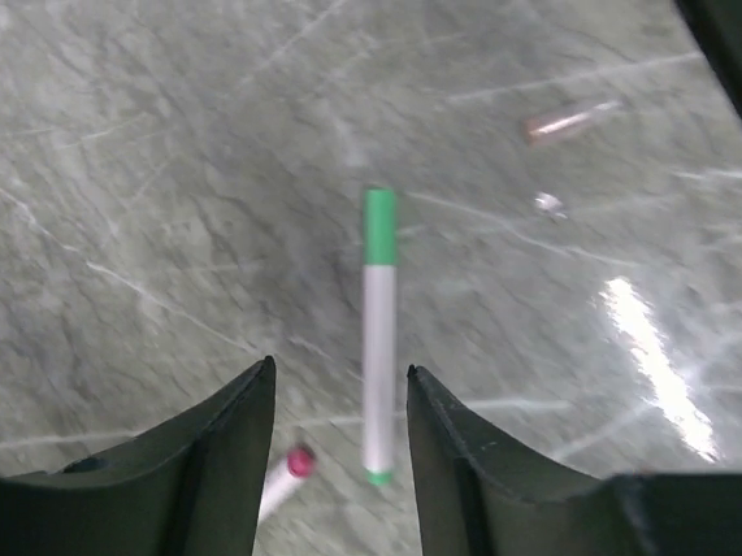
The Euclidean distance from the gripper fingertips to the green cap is 8.1 cm.
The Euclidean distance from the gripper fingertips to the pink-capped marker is 9.7 cm.
